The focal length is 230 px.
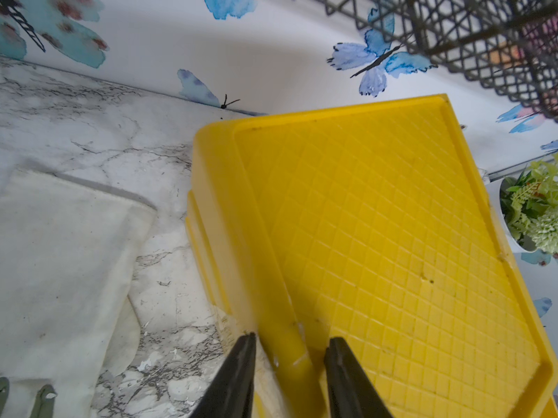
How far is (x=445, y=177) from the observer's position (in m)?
0.161

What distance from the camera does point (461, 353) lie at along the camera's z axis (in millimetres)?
122

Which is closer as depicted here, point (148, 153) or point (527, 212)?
point (148, 153)

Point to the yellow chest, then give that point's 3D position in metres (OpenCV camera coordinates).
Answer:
(384,254), at (0.056, 0.022, 0.121)

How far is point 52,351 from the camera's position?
0.215m

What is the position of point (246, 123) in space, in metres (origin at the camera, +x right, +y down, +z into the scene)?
(-0.015, -0.037, 0.111)

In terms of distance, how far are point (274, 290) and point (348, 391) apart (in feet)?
0.122

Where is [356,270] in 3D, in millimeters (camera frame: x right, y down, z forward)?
(37, 28, 111)

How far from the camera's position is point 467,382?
0.119 metres

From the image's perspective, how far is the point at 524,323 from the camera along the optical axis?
153 millimetres

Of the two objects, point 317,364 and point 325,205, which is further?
point 325,205

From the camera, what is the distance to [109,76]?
29.6 cm

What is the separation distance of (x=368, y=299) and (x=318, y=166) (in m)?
0.066

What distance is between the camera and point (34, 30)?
0.800 feet

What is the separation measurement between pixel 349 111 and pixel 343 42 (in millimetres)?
170

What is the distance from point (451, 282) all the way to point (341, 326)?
0.274 ft

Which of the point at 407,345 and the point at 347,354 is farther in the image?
the point at 407,345

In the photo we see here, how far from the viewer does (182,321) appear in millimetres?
267
